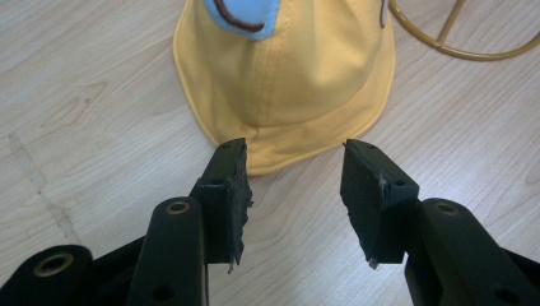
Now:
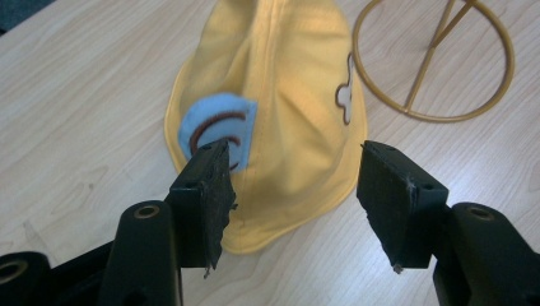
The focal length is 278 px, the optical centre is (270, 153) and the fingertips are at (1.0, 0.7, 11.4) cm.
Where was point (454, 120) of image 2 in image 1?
[491, 58]
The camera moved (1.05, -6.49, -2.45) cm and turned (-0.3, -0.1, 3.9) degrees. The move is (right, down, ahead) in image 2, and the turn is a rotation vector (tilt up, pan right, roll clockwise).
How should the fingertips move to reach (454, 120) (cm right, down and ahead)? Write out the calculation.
Same point in image 1: (491, 58)
Lens distortion: small
With the camera's turn undone = (491, 58) rotated by (0.3, 0.1, -3.9) degrees = (485, 41)
Parallax in y = 41 - 120 = -79 px
Pixels from centre = 41 - 153 = -112 px
Depth = (focal length × move down - pixels from centre × move ahead) / parallax = (278 × (-6.49) - (-112) × (-2.45)) / (-79) = (-1804.22 - 274.4) / (-79) = -2078.62 / (-79) = 26.3 cm
Right of the camera ≈ 17.6 cm
Down from the camera ≈ -3.1 cm
Offset = (right, down, depth) - fingertips = (17.6, -3.1, 26.3) - (1.0, 0.7, 11.4) = (16.6, -3.8, 14.9) cm
Between the fingers? no
